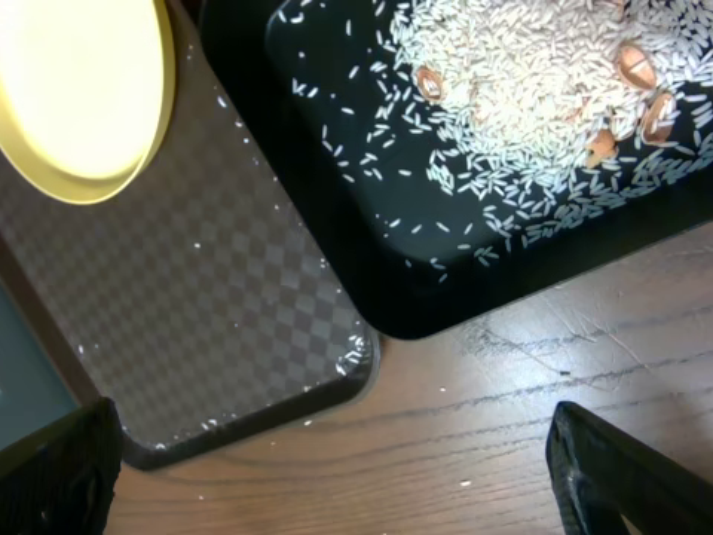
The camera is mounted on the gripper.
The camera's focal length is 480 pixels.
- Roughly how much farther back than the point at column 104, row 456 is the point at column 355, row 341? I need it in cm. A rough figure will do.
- About 19cm
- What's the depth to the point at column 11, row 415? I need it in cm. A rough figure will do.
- About 37cm
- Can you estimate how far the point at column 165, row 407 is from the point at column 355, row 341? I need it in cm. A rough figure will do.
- About 19cm
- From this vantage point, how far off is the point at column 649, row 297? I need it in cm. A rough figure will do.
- About 22cm
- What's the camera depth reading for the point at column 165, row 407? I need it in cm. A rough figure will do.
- About 37cm
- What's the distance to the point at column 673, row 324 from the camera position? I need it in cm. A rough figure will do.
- About 22cm
